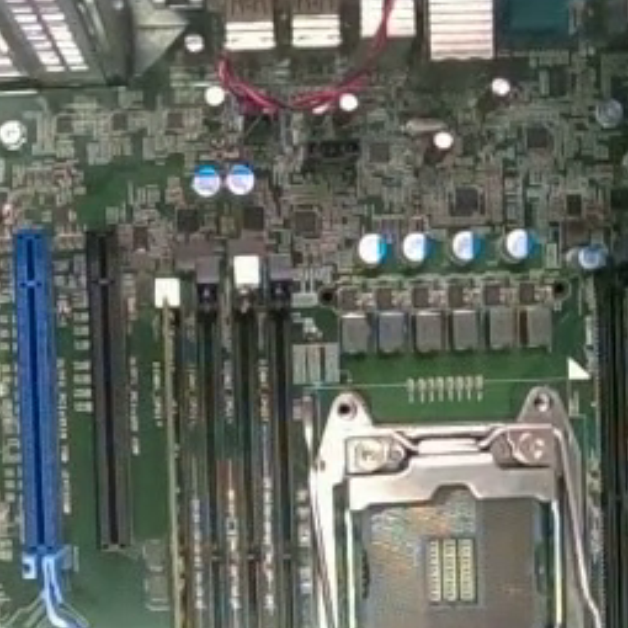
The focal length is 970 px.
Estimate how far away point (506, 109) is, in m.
0.278
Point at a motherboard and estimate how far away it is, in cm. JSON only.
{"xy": [62, 395], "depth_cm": 28.1}
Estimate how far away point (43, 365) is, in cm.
27.1
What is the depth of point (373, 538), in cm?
27.8
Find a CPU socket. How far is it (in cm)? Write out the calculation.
Location: (446, 523)
Opposite edges: (318, 571), (586, 564)
Span in pixels = √((586 − 318)² + (571 − 564)²) = 268 px
Actual span ≈ 7.7 cm
Depth = focal length × actual span / span in pixels = 970 × 7.7 / 268 = 27.9 cm
